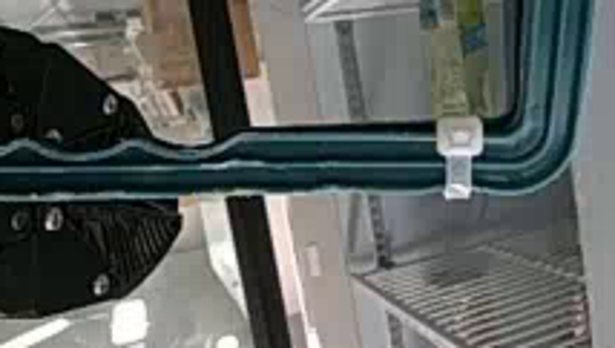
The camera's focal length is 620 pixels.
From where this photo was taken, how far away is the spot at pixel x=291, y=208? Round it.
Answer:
64 centimeters
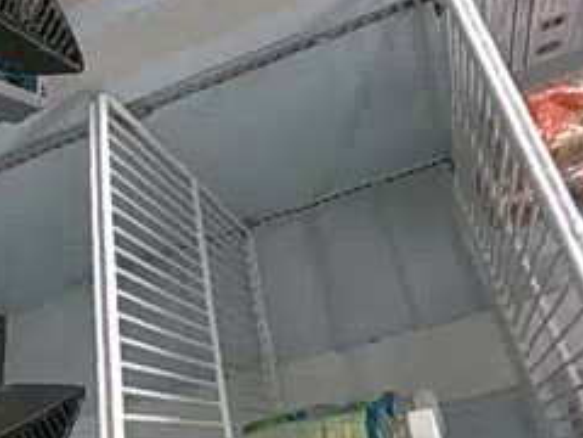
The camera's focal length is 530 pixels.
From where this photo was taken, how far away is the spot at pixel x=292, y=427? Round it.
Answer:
36 centimeters
